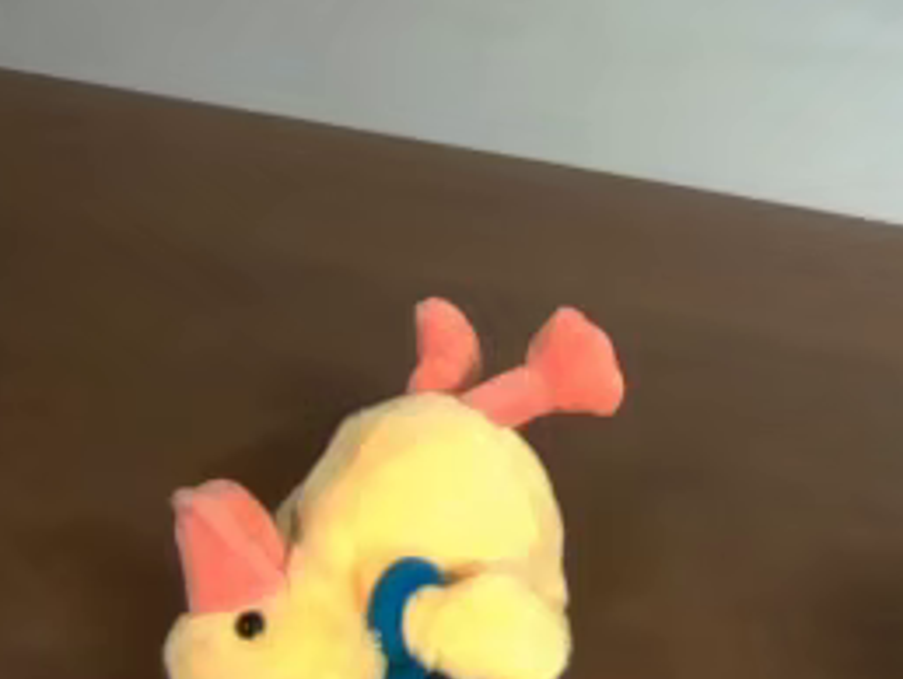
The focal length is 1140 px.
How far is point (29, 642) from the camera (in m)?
0.296
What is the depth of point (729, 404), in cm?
44.2
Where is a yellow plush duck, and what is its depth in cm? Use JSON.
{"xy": [376, 593], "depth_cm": 26.9}
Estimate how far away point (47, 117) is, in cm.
57.8
